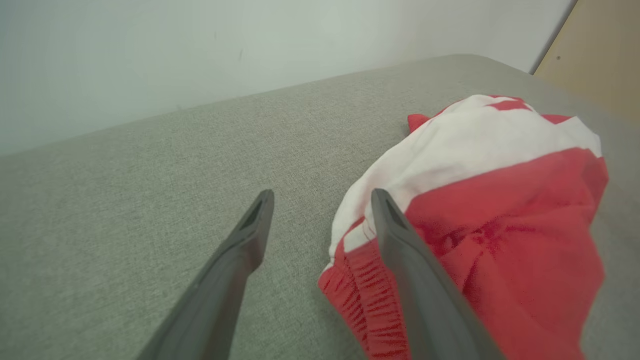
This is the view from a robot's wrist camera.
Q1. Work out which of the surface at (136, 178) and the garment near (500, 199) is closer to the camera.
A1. the garment near (500, 199)

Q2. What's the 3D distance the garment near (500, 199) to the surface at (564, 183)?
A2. about 4.9 centimetres

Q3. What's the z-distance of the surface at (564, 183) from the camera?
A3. about 12.4 centimetres

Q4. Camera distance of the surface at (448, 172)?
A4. about 12.2 centimetres

